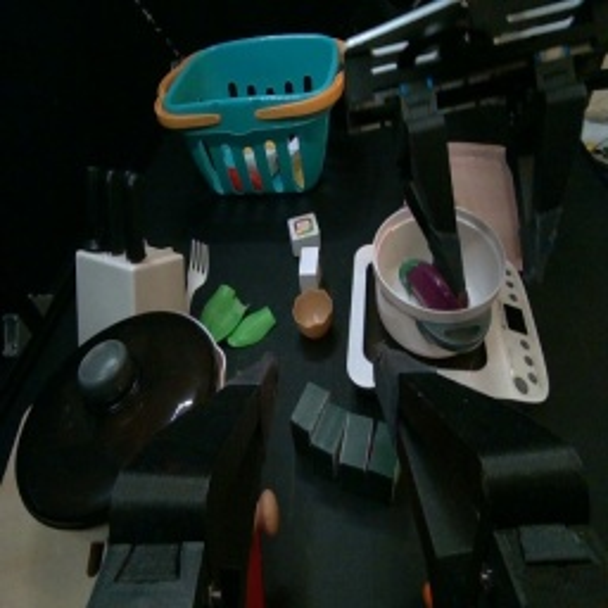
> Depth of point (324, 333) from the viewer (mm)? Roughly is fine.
403 millimeters.
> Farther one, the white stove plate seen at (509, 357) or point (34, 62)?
Point (34, 62).
